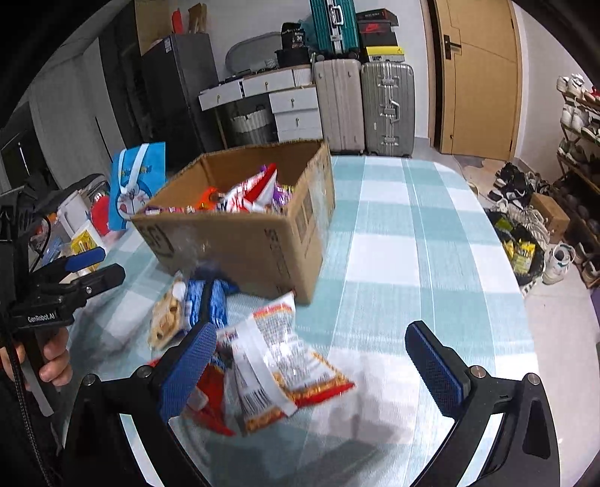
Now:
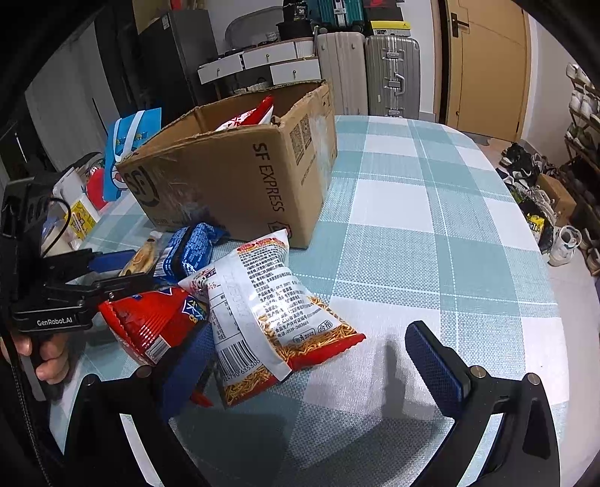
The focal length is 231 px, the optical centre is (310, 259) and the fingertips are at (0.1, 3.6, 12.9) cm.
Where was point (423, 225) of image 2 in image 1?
[411, 279]
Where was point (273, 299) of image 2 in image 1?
[283, 358]
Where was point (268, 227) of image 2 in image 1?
[276, 288]
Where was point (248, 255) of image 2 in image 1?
[263, 321]
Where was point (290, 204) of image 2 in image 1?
[295, 273]
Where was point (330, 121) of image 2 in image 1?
[328, 181]
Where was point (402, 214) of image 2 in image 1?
[392, 268]
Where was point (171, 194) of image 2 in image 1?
[186, 252]
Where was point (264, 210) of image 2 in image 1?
[272, 275]
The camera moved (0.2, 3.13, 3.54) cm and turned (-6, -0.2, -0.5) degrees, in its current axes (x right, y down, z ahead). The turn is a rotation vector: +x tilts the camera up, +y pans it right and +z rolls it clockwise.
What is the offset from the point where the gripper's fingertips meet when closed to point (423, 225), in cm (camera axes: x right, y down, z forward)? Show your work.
In image 1: (411, 279)
Lens distortion: too large to triangulate
Depth: about 20.5 cm
Right of the camera: about 11.0 cm
Down from the camera: about -3.3 cm
Offset = (right, down, depth) - fingertips = (11.0, -3.3, 20.5) - (0.1, 3.6, 12.9) = (10.9, -6.9, 7.6) cm
Between the fingers? no
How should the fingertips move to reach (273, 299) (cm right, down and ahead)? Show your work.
In image 1: (283, 358)
Lens distortion: too large to triangulate
Depth: about 12.1 cm
Right of the camera = (x - centre x) * depth / focal length = (273 - 310) * 12.1 / 231 = -1.9 cm
Down from the camera = (y - centre y) * depth / focal length = (299 - 259) * 12.1 / 231 = 2.1 cm
Offset = (right, down, depth) - fingertips = (-1.9, 2.1, 12.1) - (0.1, 3.6, 12.9) = (-2.0, -1.5, -0.8) cm
Between the fingers? maybe
